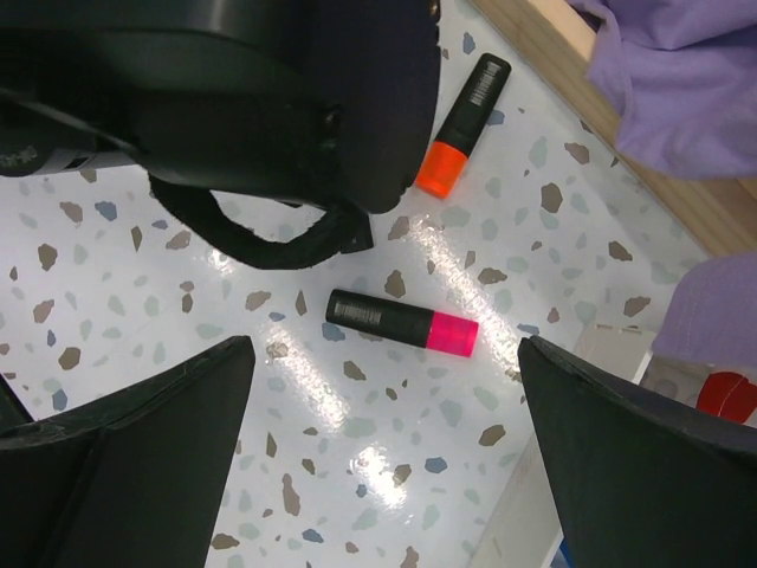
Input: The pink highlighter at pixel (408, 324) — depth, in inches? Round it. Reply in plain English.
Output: From the viewpoint of this photo, the pink highlighter at pixel (408, 324) is 13 in away.
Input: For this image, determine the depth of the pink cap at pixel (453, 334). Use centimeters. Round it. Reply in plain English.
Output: Along the camera's viewing axis, the pink cap at pixel (453, 334) is 32 cm out.
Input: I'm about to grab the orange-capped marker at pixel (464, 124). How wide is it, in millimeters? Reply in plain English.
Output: Edge to edge, the orange-capped marker at pixel (464, 124) spans 25 mm.
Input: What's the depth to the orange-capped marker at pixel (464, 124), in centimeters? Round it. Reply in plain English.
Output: The camera is separated from the orange-capped marker at pixel (464, 124) by 32 cm.
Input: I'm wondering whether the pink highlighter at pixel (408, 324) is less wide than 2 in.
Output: Yes.
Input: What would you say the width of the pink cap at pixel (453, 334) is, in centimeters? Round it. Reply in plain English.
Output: The width of the pink cap at pixel (453, 334) is 3 cm.
